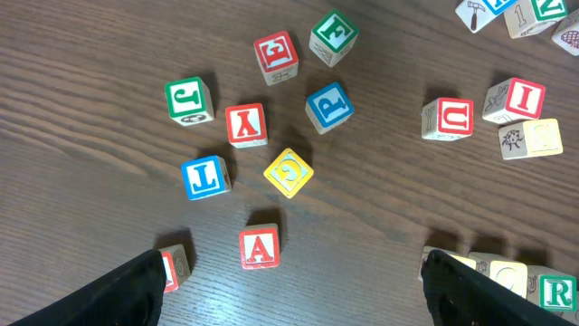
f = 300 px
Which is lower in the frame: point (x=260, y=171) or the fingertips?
the fingertips
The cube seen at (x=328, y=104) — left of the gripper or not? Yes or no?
no
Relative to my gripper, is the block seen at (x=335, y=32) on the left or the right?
right
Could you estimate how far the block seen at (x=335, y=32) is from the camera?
~24.5 centimetres
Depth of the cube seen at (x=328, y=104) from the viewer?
~24.0 centimetres
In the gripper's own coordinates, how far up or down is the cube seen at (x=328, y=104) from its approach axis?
1.0 centimetres up
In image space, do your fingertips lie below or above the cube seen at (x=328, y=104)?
below
